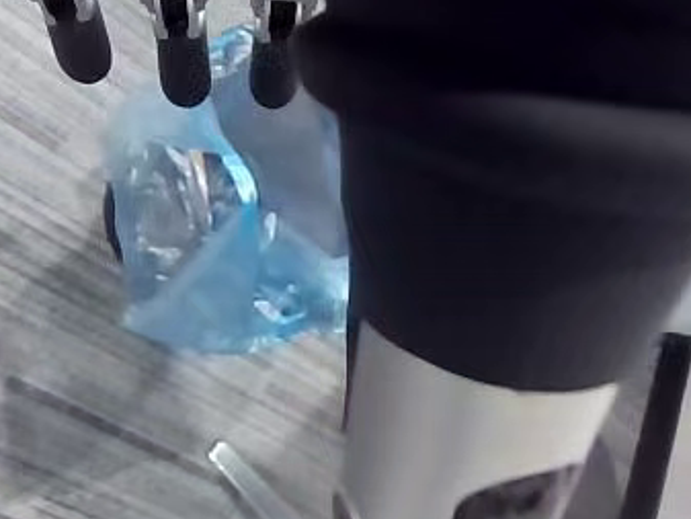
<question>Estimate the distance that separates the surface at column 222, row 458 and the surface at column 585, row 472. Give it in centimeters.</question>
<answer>57.0 cm</answer>
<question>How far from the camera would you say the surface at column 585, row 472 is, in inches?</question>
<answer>38.3 in</answer>
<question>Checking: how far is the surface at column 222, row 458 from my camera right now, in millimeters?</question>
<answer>668 mm</answer>
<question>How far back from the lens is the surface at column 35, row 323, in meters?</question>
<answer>0.570 m</answer>
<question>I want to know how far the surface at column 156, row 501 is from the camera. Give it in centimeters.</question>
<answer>63.3 cm</answer>
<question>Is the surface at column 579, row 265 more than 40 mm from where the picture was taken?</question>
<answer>yep</answer>
